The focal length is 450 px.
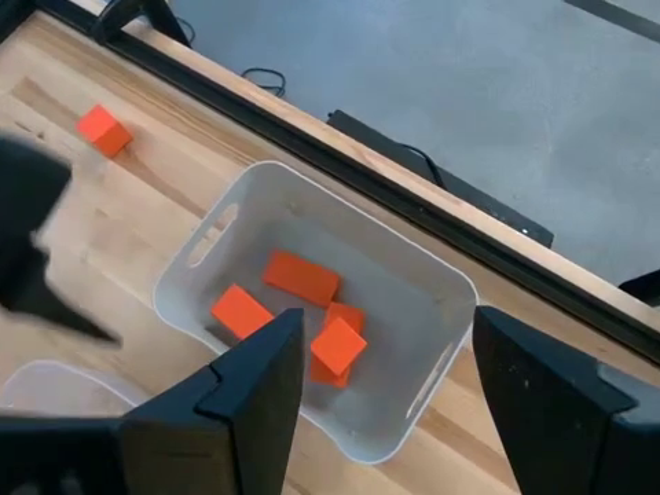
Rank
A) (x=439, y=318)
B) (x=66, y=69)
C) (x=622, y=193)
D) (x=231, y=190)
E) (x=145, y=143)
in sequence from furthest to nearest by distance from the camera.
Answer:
(x=622, y=193) > (x=66, y=69) > (x=145, y=143) > (x=439, y=318) > (x=231, y=190)

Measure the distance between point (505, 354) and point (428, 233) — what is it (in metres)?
0.306

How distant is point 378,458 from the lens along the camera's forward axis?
27.0 cm

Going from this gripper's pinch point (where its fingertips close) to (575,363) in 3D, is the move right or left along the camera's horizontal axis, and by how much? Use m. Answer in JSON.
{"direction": "right", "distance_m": 0.025}

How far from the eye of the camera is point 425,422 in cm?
34.3

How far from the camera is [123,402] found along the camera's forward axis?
1.200ft

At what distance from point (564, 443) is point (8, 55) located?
0.608 metres

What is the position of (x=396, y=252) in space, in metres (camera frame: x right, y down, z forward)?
(0.050, 0.004, 0.330)

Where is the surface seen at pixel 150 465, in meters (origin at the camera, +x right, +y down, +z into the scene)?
(-0.016, 0.020, 0.041)

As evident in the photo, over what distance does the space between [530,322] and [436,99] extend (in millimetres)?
1217

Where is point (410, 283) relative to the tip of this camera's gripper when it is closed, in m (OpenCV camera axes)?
(0.051, 0.011, 0.259)

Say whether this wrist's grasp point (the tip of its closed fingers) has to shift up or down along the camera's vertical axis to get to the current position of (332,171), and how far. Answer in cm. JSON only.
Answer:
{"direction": "up", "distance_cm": 8.8}

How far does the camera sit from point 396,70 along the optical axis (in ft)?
4.856

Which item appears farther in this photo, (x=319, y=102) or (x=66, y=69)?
(x=319, y=102)

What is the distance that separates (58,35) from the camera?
488mm

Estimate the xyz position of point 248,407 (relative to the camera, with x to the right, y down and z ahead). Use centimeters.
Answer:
(-1.2, 2.4, 6.6)

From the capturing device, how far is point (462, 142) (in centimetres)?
137.7

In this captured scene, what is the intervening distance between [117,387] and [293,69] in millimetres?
1356

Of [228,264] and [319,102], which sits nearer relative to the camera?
[228,264]

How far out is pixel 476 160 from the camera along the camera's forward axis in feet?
4.442

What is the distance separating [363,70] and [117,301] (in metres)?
1.307

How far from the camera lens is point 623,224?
49.21 inches

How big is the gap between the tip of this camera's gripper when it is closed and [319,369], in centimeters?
23.6

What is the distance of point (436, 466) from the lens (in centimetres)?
33.4

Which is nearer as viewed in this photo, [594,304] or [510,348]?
[510,348]

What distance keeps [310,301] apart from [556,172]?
1211 millimetres

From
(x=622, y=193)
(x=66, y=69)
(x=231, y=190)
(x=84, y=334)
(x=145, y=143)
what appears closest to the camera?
(x=84, y=334)
